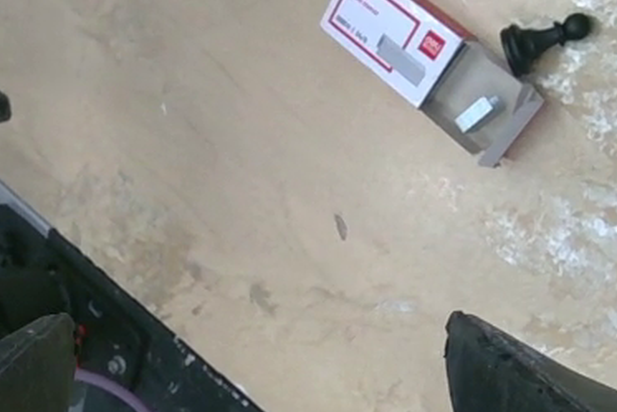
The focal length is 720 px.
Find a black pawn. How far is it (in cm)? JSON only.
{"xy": [523, 42], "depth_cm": 28.6}
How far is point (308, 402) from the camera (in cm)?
42.7
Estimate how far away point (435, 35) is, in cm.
31.1
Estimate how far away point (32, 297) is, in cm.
52.3
